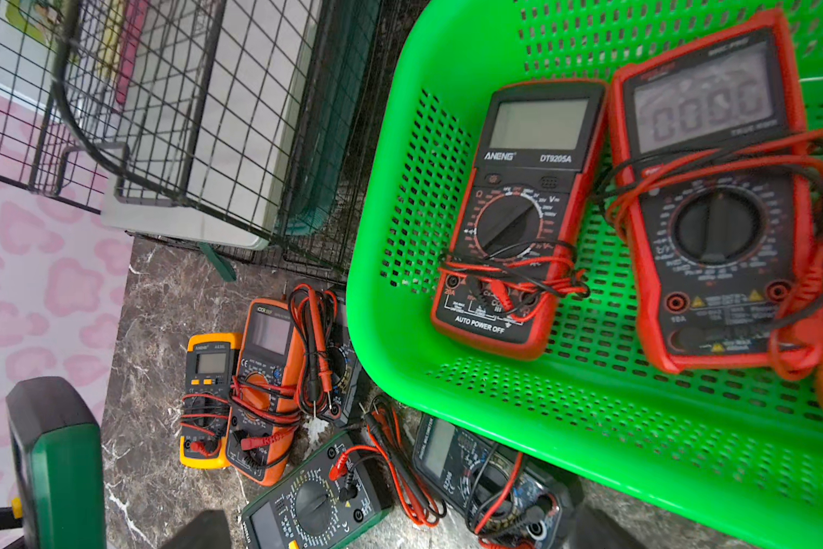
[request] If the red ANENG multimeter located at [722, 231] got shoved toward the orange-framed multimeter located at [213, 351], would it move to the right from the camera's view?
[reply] no
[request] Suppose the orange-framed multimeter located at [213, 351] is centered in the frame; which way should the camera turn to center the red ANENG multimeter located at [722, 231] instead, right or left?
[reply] right
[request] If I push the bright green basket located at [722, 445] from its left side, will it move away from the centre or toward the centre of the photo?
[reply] away from the centre
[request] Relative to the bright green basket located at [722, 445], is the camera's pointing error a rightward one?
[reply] no
